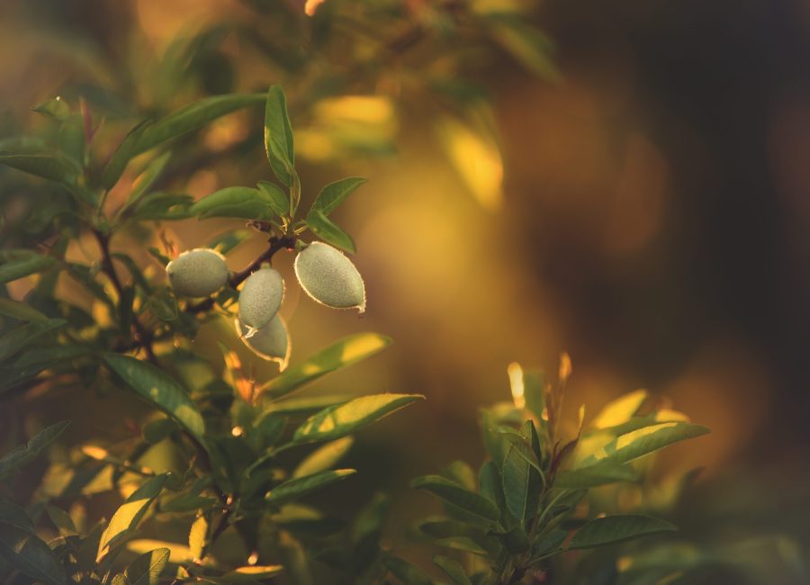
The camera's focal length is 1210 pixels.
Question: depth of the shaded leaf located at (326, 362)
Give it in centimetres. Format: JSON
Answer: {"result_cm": 49.0}

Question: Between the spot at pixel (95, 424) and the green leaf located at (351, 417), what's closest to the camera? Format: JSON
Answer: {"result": "green leaf located at (351, 417)"}

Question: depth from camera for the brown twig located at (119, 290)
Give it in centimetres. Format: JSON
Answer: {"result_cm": 47.8}

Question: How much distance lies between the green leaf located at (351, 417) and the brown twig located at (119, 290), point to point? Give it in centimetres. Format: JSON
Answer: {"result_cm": 10.7}

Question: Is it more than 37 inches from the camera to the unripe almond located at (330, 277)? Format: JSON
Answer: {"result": false}

